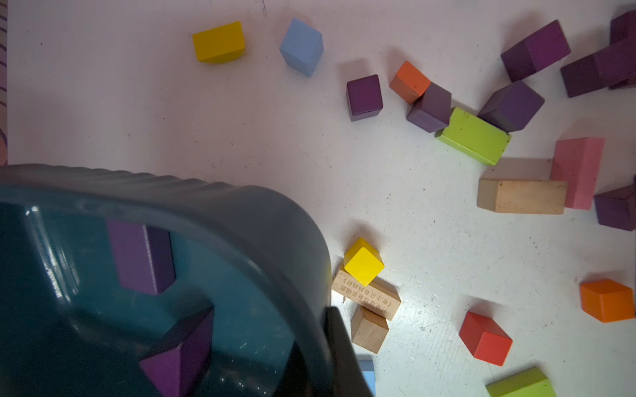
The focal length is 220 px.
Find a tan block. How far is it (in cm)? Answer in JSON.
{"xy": [521, 196], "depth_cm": 20.3}
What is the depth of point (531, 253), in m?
0.23
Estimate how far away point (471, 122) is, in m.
0.21
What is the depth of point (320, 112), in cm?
23.9
